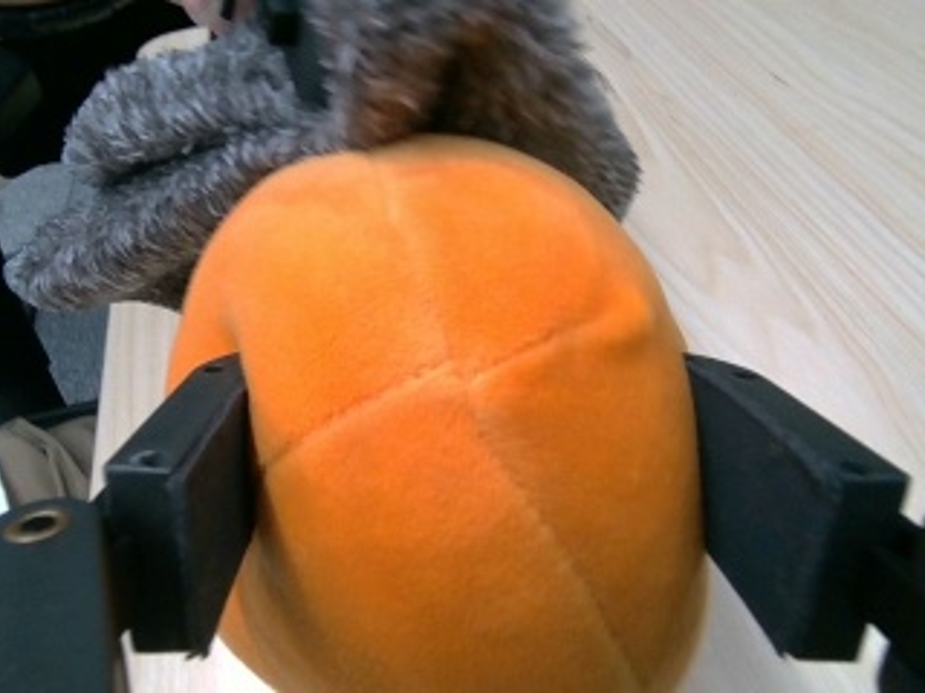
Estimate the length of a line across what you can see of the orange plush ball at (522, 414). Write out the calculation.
Real size: about 5.9 cm
Edges: (255, 429), (688, 405)
Size in the image = sqrt((688 - 255)^2 + (429 - 405)^2) = 434 px
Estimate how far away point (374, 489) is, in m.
0.07
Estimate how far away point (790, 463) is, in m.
0.07
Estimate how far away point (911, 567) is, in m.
0.06
